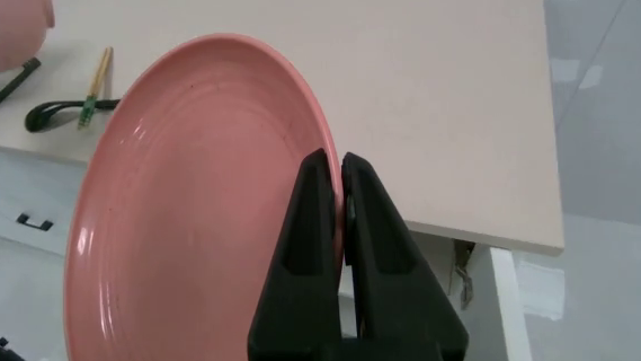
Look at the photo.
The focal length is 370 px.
How far back from the lens is the plate located at 187,219?
Approximately 17.8 cm
Quick check: how far is the black ladle located at 38,119 from the plate located at 187,219?
Approximately 46.7 cm
Which sits further from the lens, the surface at 625,195 or the black ladle located at 38,119?
The surface at 625,195
Compared to the surface at 470,200, how much farther from the lens is the surface at 67,179?
Approximately 25.0 cm
